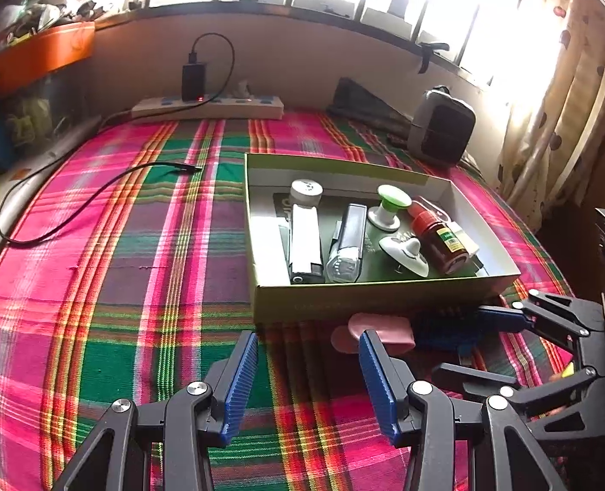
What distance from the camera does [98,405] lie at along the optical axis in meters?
0.090

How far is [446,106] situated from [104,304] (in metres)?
0.498

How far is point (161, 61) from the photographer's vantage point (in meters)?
0.365

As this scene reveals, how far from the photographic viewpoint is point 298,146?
0.334 meters

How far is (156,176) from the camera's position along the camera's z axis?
0.773 feet

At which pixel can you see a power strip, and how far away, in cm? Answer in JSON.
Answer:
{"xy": [208, 107], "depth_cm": 36.6}

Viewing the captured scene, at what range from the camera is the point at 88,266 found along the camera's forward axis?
14.7 cm

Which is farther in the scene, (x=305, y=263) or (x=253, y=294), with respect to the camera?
(x=305, y=263)

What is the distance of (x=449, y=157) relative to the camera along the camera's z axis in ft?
1.343

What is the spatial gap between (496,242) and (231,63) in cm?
51.3

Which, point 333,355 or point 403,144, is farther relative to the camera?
point 403,144

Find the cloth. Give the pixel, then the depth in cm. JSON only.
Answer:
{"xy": [92, 277], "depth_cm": 14.3}

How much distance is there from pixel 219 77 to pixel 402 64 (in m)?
0.380

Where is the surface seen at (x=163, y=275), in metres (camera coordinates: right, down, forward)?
(-0.092, 0.018, 0.159)

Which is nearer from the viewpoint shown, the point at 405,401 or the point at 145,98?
the point at 405,401

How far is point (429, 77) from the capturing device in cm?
47.5

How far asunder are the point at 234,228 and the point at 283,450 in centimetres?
15.7

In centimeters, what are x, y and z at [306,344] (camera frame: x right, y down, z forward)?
(0.2, 5.7, 14.5)

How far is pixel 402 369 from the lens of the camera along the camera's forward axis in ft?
0.270
